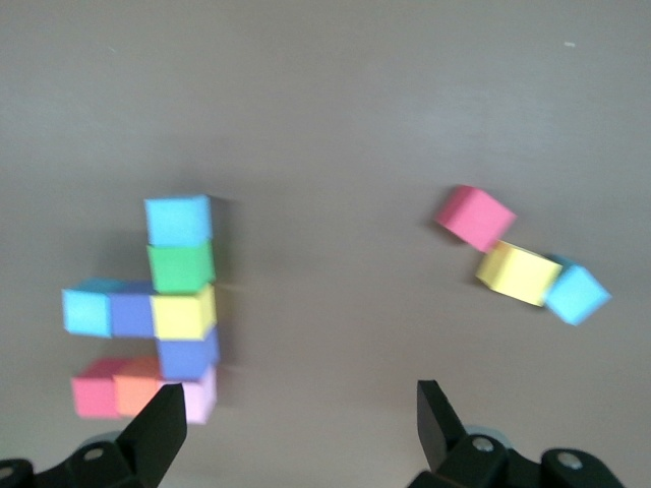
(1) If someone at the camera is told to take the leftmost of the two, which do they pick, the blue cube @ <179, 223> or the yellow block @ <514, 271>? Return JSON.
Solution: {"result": "the blue cube"}
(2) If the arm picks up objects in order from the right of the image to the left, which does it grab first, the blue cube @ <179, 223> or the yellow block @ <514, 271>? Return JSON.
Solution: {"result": "the yellow block"}
